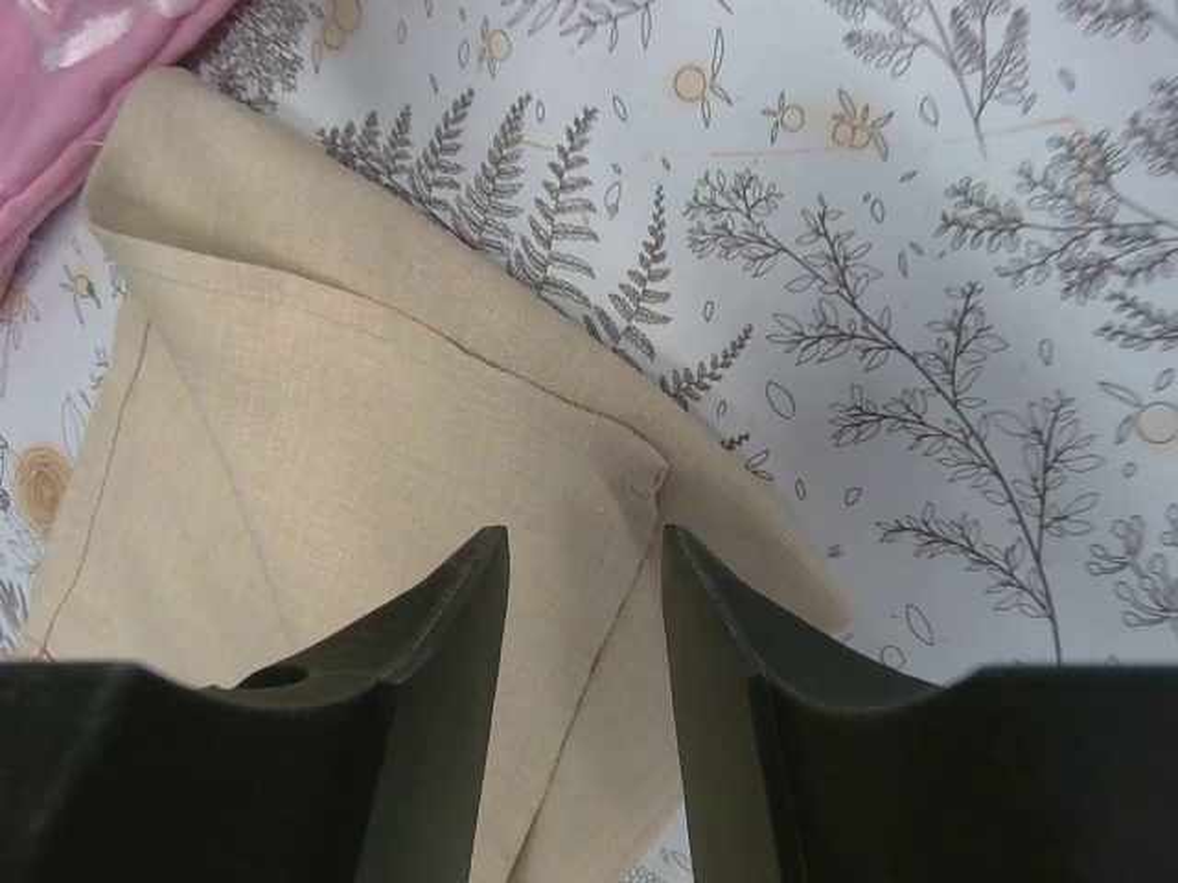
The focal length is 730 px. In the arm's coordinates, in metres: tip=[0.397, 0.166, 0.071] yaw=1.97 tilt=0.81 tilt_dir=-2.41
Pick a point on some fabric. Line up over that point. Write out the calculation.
Fabric: at (324, 403)
Spot straight below the gripper: (647, 498)
Error right in the image ≈ -0.102 m
Error up in the image ≈ 0.024 m
Image right, in the arm's axes = (cos(yaw), sin(yaw)) = (cos(1.97), sin(1.97)) = (-0.389, 0.921)
Image up, in the arm's axes = (-sin(yaw), cos(yaw)) = (-0.921, -0.389)
Move = error right × image right + error up × image up = -0.102 × (-0.389, 0.921) + 0.024 × (-0.921, -0.389) = (0.018, -0.103) m
Goal = tip + move = (0.397, 0.166) + (0.018, -0.103) = (0.415, 0.063) m
Length of the move = √(0.018² + (-0.103)²) = 0.105 m
Lined up already (within 0.02 m)? 0.105 ≥ 0.02, so no
